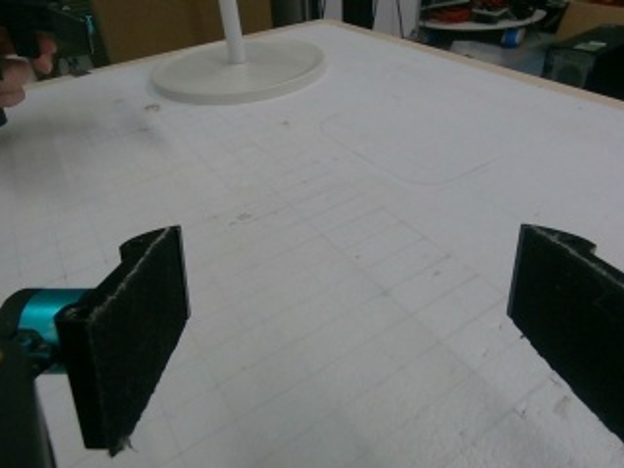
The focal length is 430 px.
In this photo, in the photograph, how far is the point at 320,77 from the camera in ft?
1.59

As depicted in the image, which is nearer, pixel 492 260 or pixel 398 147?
pixel 492 260

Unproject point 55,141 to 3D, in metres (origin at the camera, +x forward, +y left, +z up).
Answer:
(0.393, 0.242, 0.088)

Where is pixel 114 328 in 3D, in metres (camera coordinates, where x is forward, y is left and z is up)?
(0.068, 0.032, -0.015)

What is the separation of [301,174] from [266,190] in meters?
0.03

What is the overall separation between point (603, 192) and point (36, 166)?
17.19 inches

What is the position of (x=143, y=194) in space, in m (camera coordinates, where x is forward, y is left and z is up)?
(0.311, 0.125, 0.030)

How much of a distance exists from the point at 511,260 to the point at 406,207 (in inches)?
2.87

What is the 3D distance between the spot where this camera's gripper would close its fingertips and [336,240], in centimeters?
14.5

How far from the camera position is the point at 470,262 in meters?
0.24

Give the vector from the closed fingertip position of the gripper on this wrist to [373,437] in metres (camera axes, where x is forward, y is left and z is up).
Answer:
(0.052, -0.017, -0.073)

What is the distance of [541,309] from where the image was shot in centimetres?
9.2

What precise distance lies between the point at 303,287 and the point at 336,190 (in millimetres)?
97

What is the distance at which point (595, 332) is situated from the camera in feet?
0.24

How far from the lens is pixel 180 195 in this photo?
30.7 centimetres

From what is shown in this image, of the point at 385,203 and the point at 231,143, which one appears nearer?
the point at 385,203

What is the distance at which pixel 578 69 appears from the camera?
1.42 meters

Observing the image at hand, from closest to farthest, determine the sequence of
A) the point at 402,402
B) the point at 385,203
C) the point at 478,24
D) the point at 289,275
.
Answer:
the point at 402,402
the point at 289,275
the point at 385,203
the point at 478,24

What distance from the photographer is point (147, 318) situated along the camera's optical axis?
0.264 feet

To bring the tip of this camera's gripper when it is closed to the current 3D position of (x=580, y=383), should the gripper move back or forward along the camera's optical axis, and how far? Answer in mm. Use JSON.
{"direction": "back", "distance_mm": 33}

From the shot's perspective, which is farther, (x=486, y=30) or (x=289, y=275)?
(x=486, y=30)

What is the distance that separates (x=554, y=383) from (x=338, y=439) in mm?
94

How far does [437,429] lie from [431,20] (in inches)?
113.03

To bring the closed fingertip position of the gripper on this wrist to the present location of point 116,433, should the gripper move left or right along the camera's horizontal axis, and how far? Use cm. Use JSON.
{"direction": "left", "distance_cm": 3.8}

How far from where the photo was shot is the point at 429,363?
18.8cm

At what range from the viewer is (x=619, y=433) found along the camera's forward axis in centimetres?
7.0

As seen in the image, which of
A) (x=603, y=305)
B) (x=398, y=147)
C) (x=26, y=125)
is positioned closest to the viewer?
(x=603, y=305)
